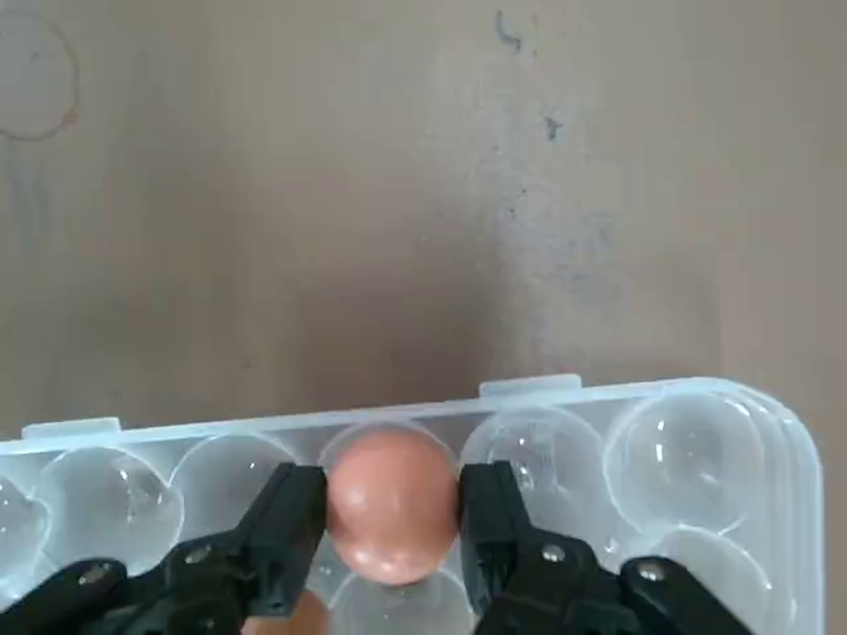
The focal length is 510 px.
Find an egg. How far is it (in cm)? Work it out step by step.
Location: (392, 496)
Edges: (392, 430), (392, 584)
Size in pixels = 584 - 430 = 154 px
Real size ≈ 3.8 cm
Distance = focal length * real size / size in pixels = 510 * 3.8 / 154 = 12.6 cm
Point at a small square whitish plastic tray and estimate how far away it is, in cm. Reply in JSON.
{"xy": [690, 470], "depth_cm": 17.3}
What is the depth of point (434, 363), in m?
0.187
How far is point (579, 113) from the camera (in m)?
0.175
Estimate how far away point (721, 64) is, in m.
0.172
